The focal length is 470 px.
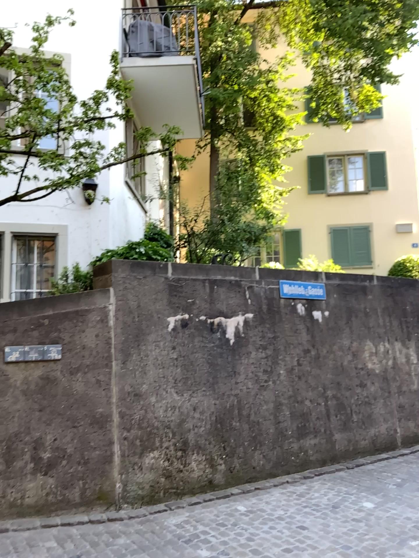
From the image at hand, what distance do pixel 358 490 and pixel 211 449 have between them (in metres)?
1.46

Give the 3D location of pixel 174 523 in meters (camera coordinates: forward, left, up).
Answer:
(3.60, 0.28, -1.89)

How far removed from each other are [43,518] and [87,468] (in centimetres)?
46

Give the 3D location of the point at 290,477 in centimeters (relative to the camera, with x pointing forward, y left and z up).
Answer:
(480, -82, -206)

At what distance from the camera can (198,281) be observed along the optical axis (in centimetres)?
480

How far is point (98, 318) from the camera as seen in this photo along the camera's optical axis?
13.3 feet

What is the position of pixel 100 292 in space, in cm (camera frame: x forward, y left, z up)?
(414, 97, -13)

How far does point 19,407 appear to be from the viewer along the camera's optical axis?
362 cm

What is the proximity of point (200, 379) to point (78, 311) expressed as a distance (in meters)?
1.39

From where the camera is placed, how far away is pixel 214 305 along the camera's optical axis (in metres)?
4.85

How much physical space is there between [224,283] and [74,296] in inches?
63.9

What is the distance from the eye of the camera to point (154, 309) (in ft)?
14.5

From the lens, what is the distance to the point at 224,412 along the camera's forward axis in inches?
185

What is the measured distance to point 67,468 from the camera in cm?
370

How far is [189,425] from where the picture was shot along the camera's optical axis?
14.4ft

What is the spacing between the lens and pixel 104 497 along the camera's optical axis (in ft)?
12.5
